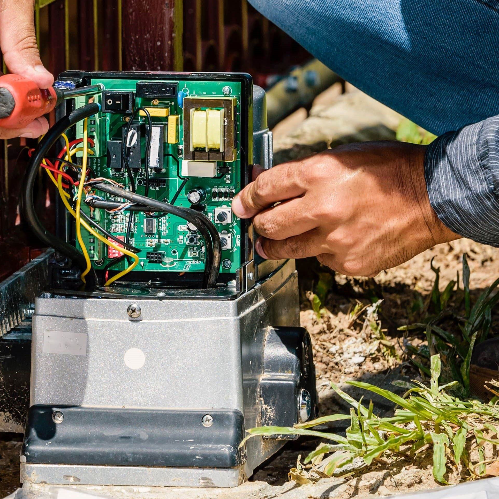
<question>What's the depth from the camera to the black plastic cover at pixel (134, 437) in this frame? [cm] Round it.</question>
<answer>The depth is 97 cm.</answer>
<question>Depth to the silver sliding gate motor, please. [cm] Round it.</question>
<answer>It's about 99 cm away.</answer>
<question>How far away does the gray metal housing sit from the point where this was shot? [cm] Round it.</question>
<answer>It's about 99 cm away.</answer>
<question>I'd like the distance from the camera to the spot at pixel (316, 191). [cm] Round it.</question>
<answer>Depth: 97 cm.</answer>
